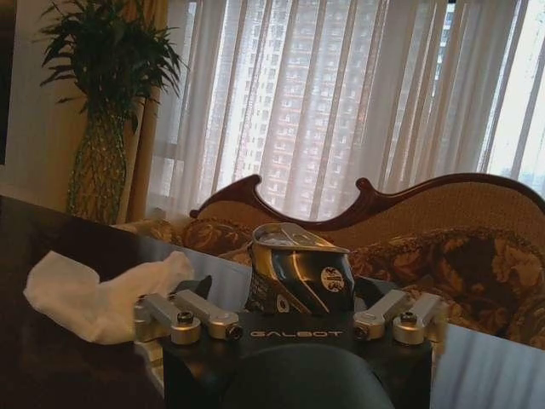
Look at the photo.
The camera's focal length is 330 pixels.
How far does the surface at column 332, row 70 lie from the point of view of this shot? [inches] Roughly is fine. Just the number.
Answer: 83
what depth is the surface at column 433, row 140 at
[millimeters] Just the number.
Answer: 1947
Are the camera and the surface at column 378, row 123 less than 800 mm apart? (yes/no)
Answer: no
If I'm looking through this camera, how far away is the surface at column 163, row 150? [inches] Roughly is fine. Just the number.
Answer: 102
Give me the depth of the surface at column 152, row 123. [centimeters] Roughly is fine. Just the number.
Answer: 250
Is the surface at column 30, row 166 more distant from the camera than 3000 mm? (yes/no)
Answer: no
